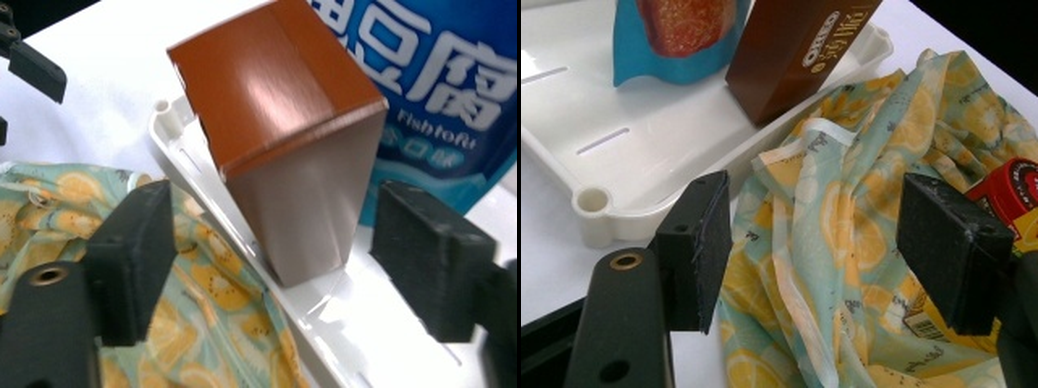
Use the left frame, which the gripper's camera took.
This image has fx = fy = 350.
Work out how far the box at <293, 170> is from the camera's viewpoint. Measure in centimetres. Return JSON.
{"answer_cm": 11.0}
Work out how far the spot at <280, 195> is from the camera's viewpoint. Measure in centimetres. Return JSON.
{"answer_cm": 12.0}
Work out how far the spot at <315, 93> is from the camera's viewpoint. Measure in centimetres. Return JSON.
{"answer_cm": 10.1}
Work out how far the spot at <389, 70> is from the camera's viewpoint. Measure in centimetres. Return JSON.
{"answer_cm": 16.5}
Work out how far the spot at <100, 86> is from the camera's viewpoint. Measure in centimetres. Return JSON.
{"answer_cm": 38.4}
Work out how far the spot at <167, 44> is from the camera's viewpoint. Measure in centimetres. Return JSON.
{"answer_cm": 40.3}
